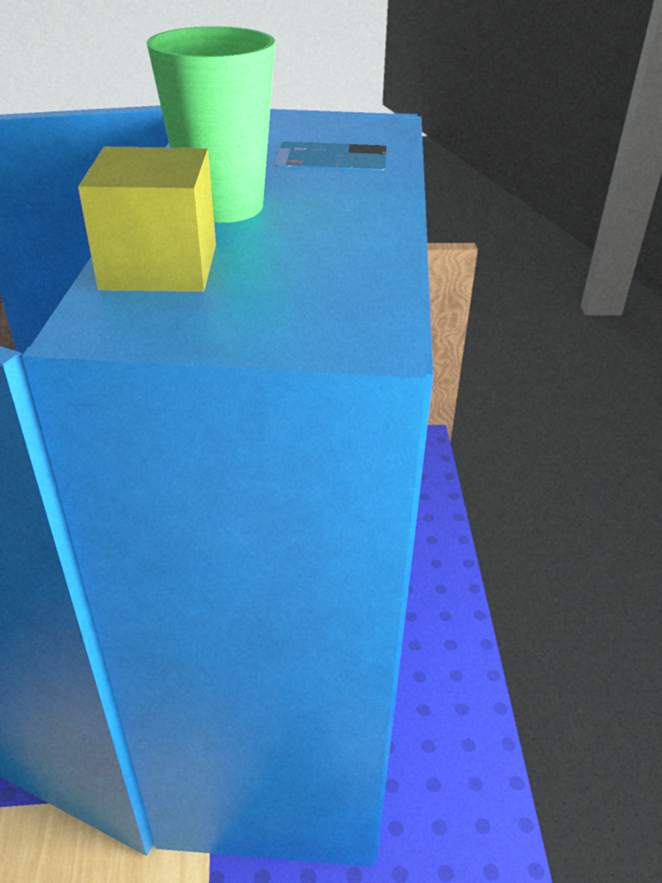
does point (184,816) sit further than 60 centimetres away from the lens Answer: yep
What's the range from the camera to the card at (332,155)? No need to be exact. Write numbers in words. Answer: sixty-three centimetres
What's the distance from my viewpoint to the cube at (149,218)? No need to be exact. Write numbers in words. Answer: forty-three centimetres
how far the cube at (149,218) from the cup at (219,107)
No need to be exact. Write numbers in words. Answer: ten centimetres
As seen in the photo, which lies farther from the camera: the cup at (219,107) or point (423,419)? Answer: the cup at (219,107)
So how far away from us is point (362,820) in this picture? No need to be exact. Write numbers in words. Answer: sixty-nine centimetres
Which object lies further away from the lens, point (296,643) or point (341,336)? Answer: point (296,643)
